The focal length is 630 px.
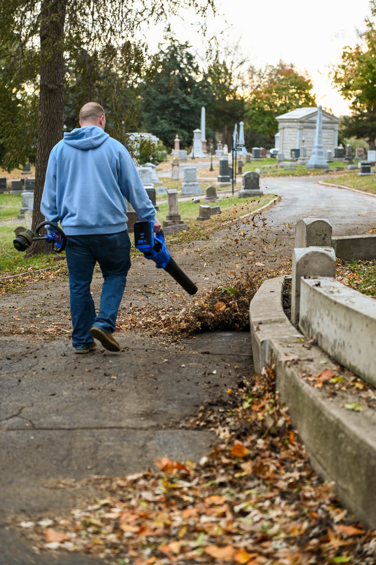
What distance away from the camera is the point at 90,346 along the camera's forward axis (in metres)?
5.27

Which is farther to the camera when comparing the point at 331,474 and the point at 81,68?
the point at 81,68

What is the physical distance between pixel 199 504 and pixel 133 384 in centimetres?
169

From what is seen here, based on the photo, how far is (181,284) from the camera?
19.1 feet

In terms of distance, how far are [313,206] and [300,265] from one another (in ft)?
47.4

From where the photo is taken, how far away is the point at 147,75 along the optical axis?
13961mm

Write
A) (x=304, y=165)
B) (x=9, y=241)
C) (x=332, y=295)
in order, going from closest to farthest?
(x=332, y=295), (x=9, y=241), (x=304, y=165)

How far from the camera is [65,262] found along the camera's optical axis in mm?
11969

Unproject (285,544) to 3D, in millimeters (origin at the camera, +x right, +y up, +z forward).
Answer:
(408, -1092, 2619)

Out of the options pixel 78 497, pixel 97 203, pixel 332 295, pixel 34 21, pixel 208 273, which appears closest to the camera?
pixel 78 497

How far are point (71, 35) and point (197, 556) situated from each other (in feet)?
38.0

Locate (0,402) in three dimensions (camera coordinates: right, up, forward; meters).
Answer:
(-1.27, -0.81, 4.27)

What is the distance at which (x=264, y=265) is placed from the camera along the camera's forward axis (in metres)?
9.16

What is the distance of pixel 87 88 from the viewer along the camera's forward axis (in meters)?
14.2

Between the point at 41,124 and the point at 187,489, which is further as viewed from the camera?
the point at 41,124

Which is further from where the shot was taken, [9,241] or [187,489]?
[9,241]

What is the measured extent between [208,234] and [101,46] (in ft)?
15.1

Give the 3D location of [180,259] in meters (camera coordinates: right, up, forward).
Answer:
(-0.13, 0.40, 10.92)

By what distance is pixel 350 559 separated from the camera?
8.24 feet

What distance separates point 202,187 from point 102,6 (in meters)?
19.4

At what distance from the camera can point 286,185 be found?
2938 centimetres

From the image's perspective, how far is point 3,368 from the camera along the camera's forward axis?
4.98m

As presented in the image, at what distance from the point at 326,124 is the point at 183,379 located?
5231 cm
